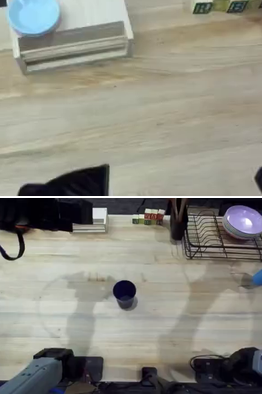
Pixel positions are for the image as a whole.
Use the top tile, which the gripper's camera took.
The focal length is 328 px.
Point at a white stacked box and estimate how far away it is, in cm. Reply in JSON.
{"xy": [70, 35], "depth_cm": 51.4}
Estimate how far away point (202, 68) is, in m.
0.55
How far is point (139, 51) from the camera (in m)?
0.56
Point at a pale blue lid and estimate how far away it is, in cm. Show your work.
Position in the image: (32, 14)
Edges: (7, 13), (60, 13)
Size in pixels = 60 - 7 = 53 px
Physical size ≈ 8.1 cm
Distance from the camera = focal length * physical size / size in pixels = 328 * 8.1 / 53 = 50.1 cm
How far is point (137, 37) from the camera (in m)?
0.57
